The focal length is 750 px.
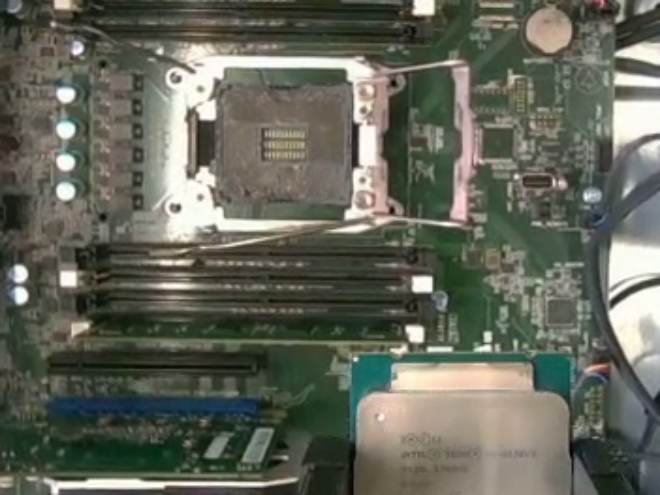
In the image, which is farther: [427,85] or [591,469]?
[427,85]

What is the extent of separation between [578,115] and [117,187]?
203 millimetres

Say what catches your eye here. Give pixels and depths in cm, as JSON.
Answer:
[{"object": "cpu", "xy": [463, 492], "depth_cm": 14.7}, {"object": "board", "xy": [518, 217], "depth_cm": 32.2}, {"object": "socket", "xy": [277, 125], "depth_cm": 32.4}]

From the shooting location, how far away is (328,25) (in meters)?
0.318

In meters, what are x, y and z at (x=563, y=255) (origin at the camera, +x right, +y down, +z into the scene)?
(0.103, 0.003, 0.322)

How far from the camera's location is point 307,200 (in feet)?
1.073

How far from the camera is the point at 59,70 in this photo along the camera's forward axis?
0.334 m

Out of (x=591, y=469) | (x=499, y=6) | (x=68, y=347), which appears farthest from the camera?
(x=68, y=347)

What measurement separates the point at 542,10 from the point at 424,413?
8.58 inches

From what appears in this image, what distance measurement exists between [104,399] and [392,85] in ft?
0.616

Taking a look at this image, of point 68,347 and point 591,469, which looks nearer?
point 591,469

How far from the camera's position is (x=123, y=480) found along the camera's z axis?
27.7 centimetres

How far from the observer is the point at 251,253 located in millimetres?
333

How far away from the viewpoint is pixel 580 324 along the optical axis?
32.5 centimetres

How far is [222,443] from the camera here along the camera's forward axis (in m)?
0.300

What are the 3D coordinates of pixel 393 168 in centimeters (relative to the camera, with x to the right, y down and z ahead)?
(2.8, -3.5, 32.4)

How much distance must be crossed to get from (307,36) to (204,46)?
0.045m

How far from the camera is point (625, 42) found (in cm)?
31.7
